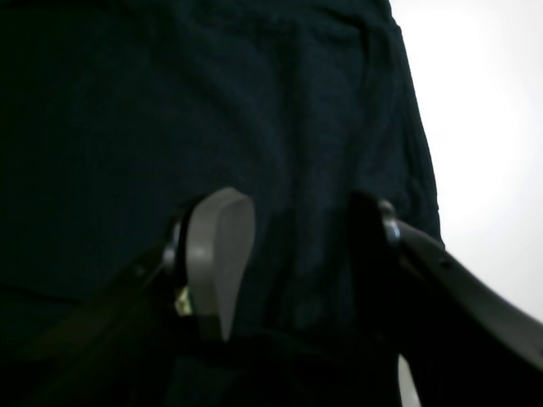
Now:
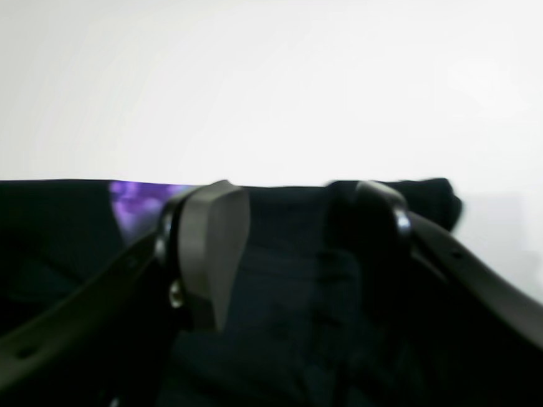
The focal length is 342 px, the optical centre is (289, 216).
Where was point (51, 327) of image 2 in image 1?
on the gripper
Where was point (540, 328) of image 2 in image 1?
on the gripper
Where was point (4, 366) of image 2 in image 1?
on the gripper
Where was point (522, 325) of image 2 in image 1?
on the gripper
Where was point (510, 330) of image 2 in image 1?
on the gripper
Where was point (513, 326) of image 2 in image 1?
on the gripper
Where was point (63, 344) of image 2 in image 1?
on the gripper
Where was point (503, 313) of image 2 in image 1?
on the gripper
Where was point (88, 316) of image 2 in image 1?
on the gripper
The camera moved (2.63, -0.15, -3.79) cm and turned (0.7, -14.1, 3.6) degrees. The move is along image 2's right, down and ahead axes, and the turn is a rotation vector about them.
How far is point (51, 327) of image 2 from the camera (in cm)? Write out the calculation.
Match in image 1: it moves with the camera, so can't triangulate
Estimated depth ≈ 6.0 cm
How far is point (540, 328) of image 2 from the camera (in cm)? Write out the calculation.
Match in image 1: it moves with the camera, so can't triangulate
Estimated depth ≈ 5.5 cm
